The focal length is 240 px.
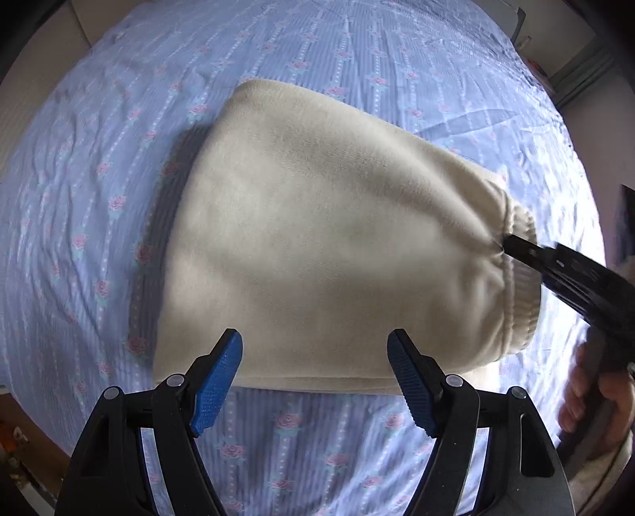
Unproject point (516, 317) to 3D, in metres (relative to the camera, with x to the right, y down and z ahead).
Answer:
(0.161, 0.039, 0.142)

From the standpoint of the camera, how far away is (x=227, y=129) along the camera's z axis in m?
0.144

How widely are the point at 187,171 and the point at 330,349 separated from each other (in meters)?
0.198

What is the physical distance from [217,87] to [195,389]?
287mm

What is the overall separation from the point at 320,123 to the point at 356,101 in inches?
4.42

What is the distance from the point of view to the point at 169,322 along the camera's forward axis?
134mm

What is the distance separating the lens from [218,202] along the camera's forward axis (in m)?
0.142

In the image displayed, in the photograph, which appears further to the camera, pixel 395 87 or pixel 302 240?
pixel 395 87

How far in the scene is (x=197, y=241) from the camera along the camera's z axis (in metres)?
0.138

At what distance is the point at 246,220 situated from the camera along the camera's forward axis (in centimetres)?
14.6

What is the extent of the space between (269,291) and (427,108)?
28.1 cm

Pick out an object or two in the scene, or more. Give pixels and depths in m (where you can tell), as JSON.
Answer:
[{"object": "cream pants", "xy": [318, 246], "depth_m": 0.153}, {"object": "blue floral bedsheet", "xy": [79, 199]}, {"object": "waistband", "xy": [520, 286]}]

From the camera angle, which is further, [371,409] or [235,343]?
[371,409]

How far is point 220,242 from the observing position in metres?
0.141

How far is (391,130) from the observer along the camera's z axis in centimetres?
16.2

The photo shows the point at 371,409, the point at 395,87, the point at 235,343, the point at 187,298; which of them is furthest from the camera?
the point at 395,87

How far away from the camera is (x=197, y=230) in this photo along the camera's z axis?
13.9 centimetres

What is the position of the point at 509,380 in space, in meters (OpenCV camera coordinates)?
(0.231, 0.133, 0.197)
